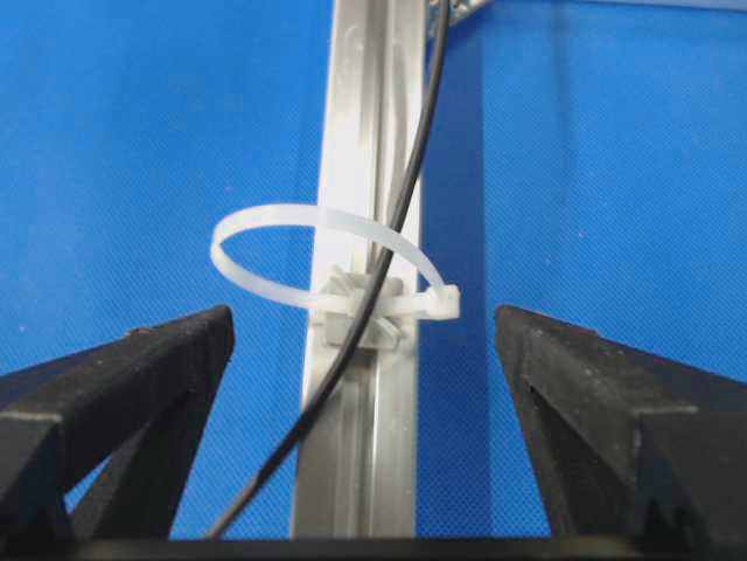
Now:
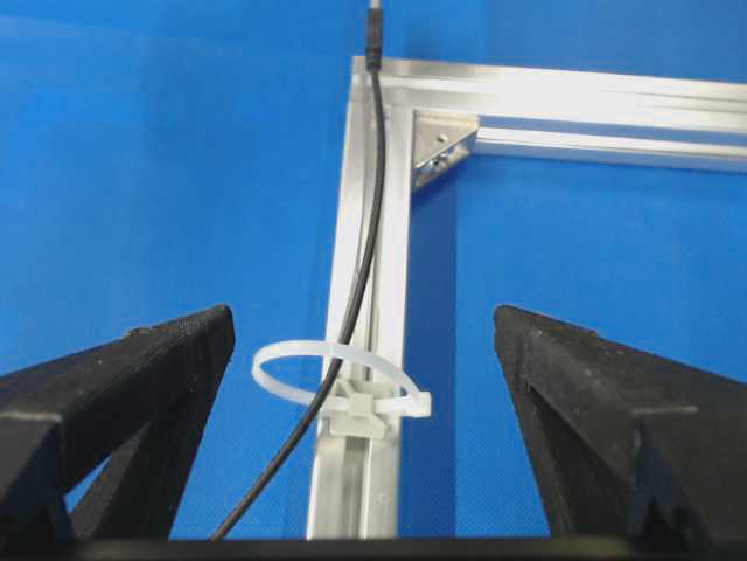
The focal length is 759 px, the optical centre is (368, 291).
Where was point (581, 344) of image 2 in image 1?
on the gripper
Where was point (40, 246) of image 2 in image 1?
out of view
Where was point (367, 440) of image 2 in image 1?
[373, 351]
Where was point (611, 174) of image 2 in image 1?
[678, 18]
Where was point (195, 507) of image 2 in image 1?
hidden
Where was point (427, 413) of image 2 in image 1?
[454, 313]
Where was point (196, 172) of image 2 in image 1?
[149, 23]
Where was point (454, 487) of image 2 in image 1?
[488, 413]
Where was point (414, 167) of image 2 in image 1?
[429, 7]
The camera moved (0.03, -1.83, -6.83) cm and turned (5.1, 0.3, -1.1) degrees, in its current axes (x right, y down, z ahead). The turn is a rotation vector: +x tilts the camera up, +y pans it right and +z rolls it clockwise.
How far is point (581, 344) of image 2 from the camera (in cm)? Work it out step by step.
Match in image 1: it moves with the camera, so can't triangulate
Estimated depth ≈ 12.2 cm
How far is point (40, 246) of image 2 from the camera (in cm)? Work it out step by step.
Match in image 1: out of view, so can't triangulate
Estimated depth ≈ 32.3 cm
